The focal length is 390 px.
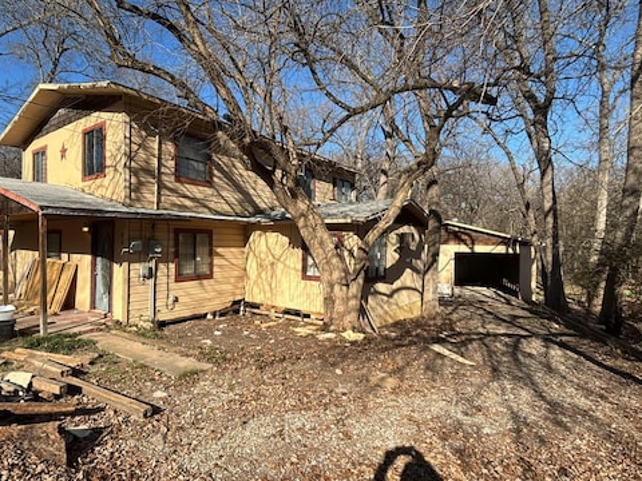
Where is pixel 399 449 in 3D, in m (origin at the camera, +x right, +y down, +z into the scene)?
(0.80, 2.16, 4.10)

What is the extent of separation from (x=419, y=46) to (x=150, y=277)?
24.8 feet

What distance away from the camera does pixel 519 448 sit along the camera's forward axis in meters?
4.30

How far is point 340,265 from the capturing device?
8.72 metres

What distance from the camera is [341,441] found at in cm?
420

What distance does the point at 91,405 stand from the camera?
465 cm

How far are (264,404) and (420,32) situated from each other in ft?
17.8

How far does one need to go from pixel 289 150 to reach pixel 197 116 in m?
2.75

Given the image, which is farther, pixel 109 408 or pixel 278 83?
pixel 278 83

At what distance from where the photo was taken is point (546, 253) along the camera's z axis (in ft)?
47.9

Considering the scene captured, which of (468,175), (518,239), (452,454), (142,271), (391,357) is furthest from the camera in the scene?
(468,175)

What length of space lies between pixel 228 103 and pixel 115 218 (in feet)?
11.8

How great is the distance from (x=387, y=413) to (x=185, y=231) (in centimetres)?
707

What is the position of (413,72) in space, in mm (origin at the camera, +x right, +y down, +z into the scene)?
(1779, -3256, 7708)

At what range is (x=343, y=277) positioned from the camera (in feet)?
28.8

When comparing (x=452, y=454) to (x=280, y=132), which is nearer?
(x=452, y=454)

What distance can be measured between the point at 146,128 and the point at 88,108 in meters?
1.90

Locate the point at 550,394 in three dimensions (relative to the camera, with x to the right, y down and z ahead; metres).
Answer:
(3.33, 2.25, 5.95)

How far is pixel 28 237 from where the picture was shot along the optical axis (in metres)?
11.9

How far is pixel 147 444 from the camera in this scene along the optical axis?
3.94 meters

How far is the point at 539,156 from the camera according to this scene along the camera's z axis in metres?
13.6

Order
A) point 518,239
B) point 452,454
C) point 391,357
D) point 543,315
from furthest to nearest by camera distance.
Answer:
point 518,239 > point 543,315 > point 391,357 > point 452,454

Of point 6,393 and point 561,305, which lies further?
point 561,305
